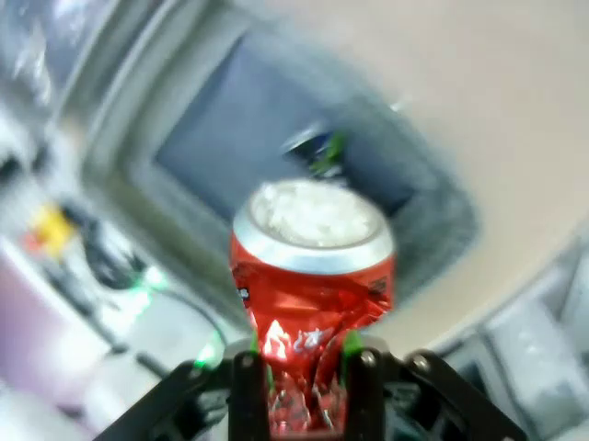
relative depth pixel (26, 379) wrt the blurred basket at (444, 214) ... 29.7 centimeters
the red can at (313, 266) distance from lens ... 9.7 centimeters
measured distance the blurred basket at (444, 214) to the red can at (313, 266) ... 21.3 centimeters
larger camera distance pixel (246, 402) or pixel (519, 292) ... pixel (519, 292)
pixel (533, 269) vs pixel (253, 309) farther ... pixel (533, 269)
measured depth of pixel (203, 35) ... 24.0 centimeters
